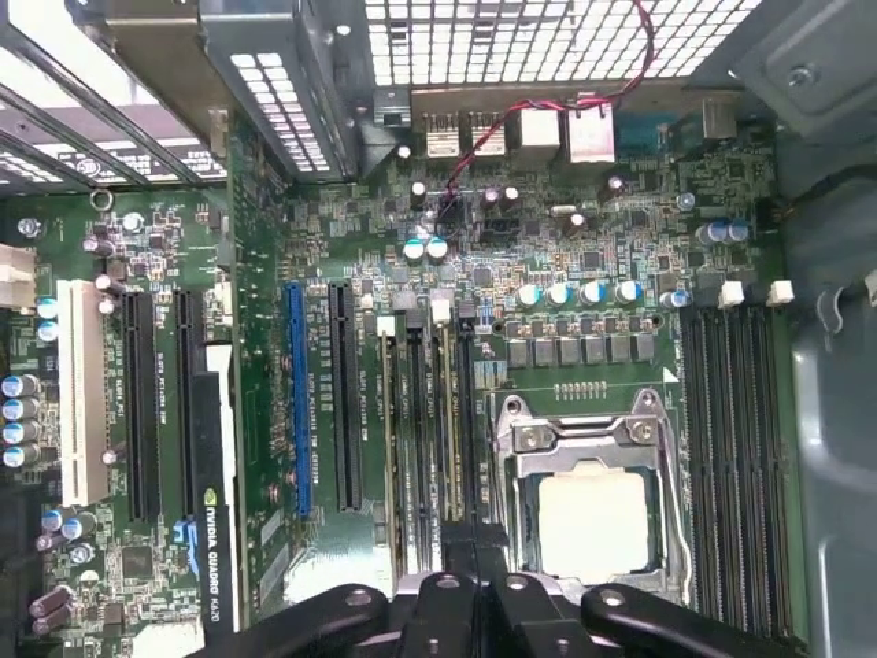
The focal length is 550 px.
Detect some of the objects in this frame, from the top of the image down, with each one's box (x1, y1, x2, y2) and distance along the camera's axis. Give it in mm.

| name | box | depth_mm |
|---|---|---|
| red and black wire | [447, 0, 656, 195] | 197 |
| green motherboard | [0, 125, 806, 658] | 203 |

